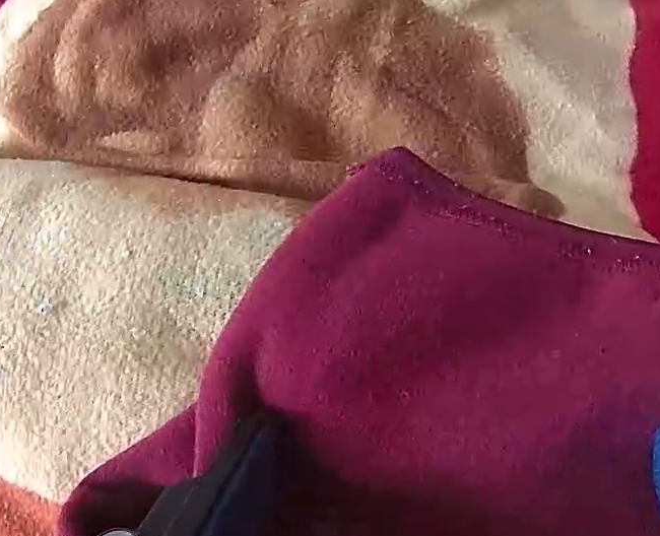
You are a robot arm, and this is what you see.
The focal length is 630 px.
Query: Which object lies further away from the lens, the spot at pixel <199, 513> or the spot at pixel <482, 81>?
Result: spot at pixel <482, 81>
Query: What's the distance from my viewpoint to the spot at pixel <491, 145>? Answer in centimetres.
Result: 21.0
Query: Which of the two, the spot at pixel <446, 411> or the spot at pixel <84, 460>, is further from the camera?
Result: spot at pixel <84, 460>
